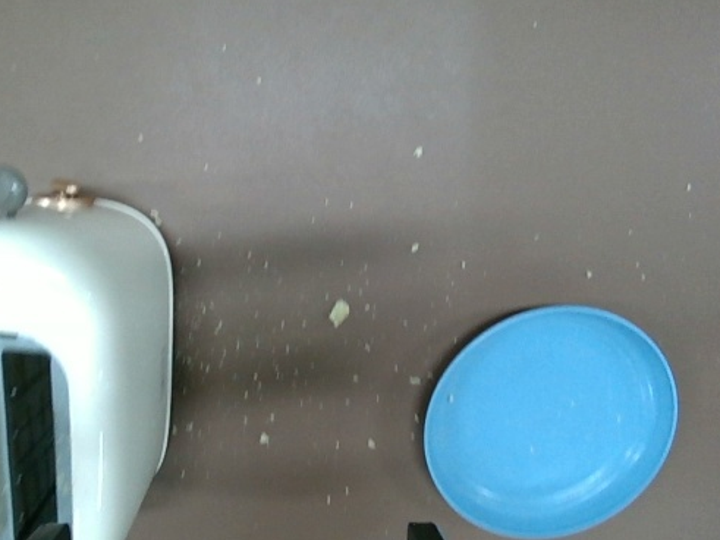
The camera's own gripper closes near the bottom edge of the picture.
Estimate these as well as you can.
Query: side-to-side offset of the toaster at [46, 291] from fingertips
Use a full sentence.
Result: The lateral offset of the toaster at [46, 291] from the gripper fingertips is 10.2 cm left.
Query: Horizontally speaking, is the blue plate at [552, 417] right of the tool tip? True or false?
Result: True.
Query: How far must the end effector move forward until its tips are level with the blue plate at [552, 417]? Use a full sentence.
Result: Depth-wise, along the approach, the blue plate at [552, 417] lies in front of the fingers by 29.4 cm.
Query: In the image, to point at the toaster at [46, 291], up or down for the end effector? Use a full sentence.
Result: In my own camera frame, to point at the toaster at [46, 291] I have to go up.
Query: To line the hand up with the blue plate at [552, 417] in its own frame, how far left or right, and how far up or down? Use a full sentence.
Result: Aligning the claw with the blue plate at [552, 417] in the gripper frame takes 23.3 cm right and 4.3 cm down.
